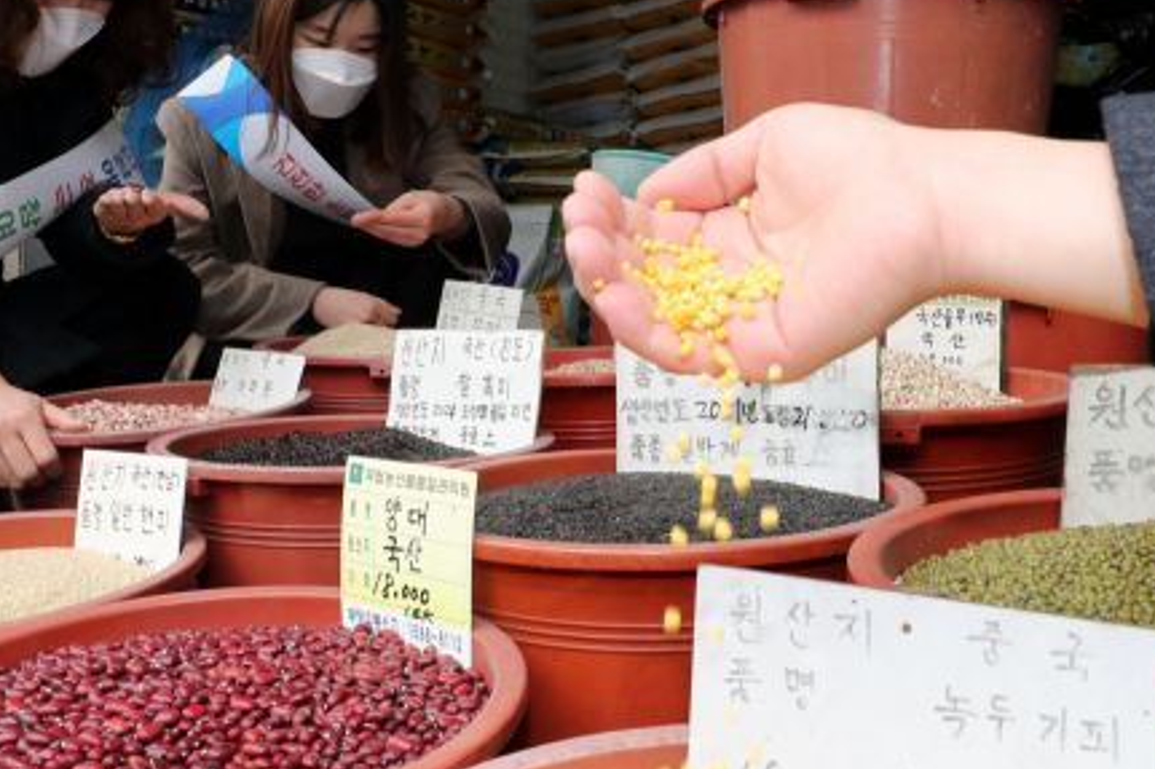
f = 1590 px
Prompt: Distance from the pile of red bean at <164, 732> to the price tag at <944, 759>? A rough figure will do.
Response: The direct distance between the price tag at <944, 759> and the pile of red bean at <164, 732> works out to 50 cm.

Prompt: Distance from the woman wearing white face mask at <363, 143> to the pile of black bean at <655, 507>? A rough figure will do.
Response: The direct distance between the pile of black bean at <655, 507> and the woman wearing white face mask at <363, 143> works out to 133 cm.

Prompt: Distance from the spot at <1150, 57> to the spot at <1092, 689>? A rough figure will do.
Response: The direct distance between the spot at <1092, 689> and the spot at <1150, 57> works out to 142 cm.

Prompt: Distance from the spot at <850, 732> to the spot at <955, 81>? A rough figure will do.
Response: The direct distance between the spot at <955, 81> and the spot at <850, 732> works out to 93 cm.

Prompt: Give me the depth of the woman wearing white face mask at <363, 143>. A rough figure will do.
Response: The woman wearing white face mask at <363, 143> appears at a camera distance of 252 cm.

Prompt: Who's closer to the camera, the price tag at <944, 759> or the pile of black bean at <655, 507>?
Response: For the price tag at <944, 759> versus the pile of black bean at <655, 507>, closer to the camera is the price tag.

